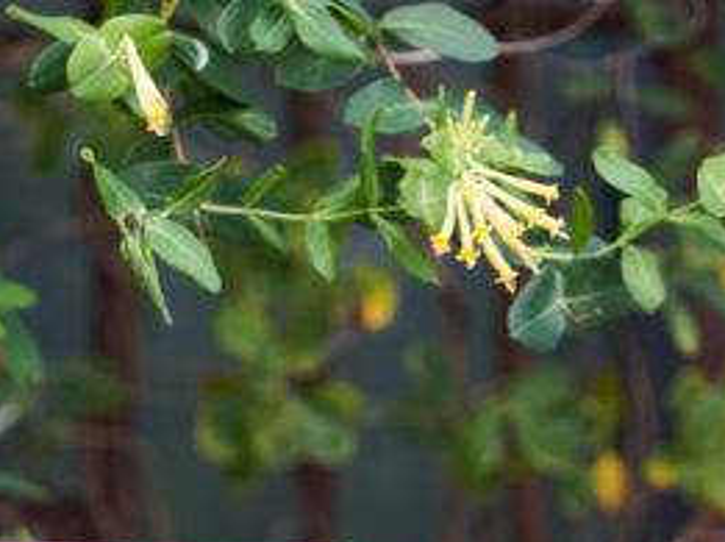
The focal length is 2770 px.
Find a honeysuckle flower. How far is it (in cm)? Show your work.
Position in the image: (487, 195)
Opposite edges: (465, 95), (515, 287)
Apparent size = sqrt((515 - 465)^2 + (287 - 95)^2) = 198 px
Physical size: about 7.2 cm
Distance = focal length * physical size / apparent size = 2770 * 7.2 / 198 = 100.7 cm
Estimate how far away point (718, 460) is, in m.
1.452
